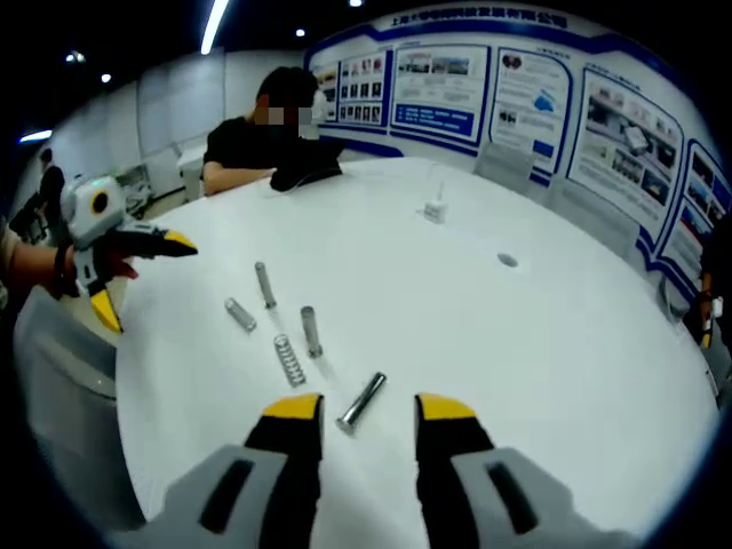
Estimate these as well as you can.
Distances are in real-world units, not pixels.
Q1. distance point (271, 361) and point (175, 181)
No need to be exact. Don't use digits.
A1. one hundred seventy-seven inches

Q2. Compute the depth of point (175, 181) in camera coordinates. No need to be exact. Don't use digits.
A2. one hundred ten inches

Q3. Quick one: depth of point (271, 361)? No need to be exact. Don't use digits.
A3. eight inches

